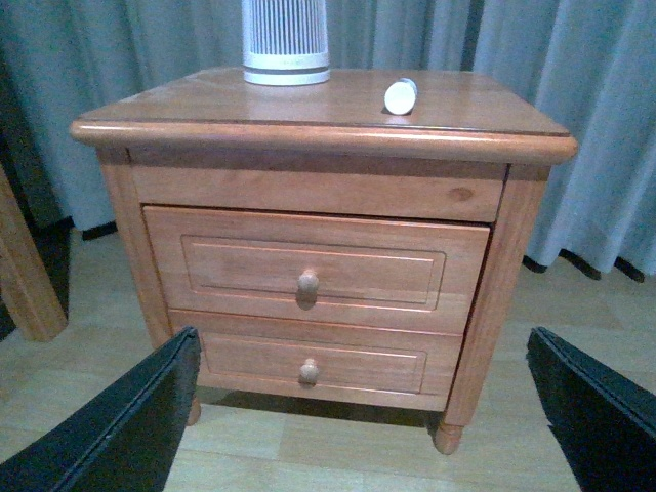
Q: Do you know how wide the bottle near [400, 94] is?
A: Side to side, the width of the bottle near [400, 94] is about 3.1 centimetres.
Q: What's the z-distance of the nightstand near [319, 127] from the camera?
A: The z-distance from the camera to the nightstand near [319, 127] is 37.3 centimetres.
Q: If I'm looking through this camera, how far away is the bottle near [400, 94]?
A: The distance between the camera and the bottle near [400, 94] comes out to 39.4 centimetres.
